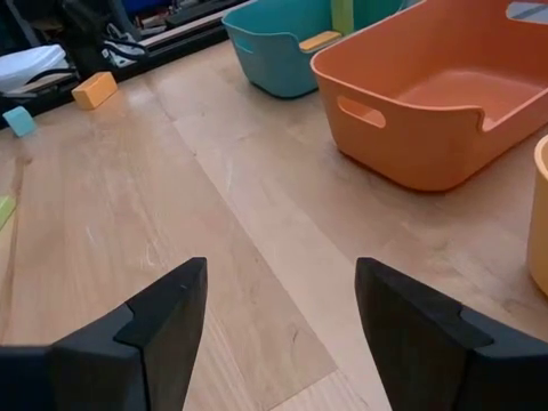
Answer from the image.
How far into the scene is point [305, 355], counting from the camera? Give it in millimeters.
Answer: 206 mm.
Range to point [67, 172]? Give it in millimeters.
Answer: 401 mm.
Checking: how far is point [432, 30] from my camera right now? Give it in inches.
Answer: 14.4 in.
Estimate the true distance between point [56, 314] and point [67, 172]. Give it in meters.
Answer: 0.201 m.
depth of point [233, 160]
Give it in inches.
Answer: 14.2 in.
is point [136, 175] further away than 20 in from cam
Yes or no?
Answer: No.
